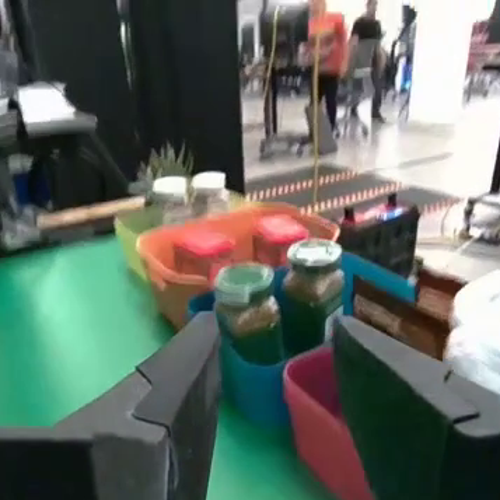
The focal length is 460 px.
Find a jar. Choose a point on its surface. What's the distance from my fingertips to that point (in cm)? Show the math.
Where the fingertips would meet: at (280, 331), depth ≈ 10.9 cm
Jar: at (315, 279), depth ≈ 37.0 cm
Forward = object depth − fingertip depth = 37.0 − 10.9 = 26.1 cm
Right of the fingertips ≈ 5.4 cm
Down from the fingertips ≈ 0.2 cm
Total distance = √(forward² + right² + down²) = √(26.1² + 5.4² + 0.2²) = 26.7 cm
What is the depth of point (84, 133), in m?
1.156
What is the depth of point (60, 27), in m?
2.028
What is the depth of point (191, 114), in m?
2.424
